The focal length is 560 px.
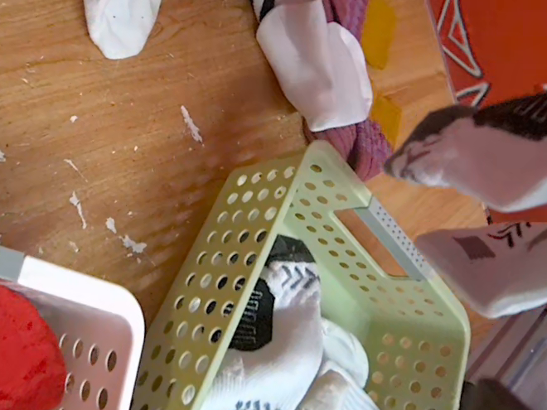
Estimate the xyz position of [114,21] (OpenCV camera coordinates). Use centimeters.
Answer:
(-10.0, -10.8, 32.8)

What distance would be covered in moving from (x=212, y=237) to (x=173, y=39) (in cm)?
13.2

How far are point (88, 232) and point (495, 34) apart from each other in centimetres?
56.6

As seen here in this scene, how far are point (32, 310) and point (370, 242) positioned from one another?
0.334 metres

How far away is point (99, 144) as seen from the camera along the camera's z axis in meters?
0.337

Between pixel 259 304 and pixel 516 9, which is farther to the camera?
pixel 516 9

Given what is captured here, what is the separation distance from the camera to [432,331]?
0.476 m

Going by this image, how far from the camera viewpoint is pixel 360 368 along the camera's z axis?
1.492ft

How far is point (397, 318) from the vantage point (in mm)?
490

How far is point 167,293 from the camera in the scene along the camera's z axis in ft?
1.191

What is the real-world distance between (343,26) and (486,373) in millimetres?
378

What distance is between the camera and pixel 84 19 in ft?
1.084

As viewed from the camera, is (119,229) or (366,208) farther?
(366,208)

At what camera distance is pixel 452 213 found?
0.636 m

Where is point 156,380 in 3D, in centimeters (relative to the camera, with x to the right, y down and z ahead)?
(-6.6, 8.7, 31.9)

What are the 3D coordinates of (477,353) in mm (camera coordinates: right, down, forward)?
(203, 134, 652)

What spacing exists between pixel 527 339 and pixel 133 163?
0.558 m

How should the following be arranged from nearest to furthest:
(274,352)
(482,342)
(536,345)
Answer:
(274,352), (482,342), (536,345)

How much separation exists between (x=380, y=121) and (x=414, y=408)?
0.220 metres

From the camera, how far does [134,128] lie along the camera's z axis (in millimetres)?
356

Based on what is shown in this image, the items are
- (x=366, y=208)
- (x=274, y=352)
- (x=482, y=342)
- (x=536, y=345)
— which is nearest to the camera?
(x=274, y=352)

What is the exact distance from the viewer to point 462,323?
1.513ft
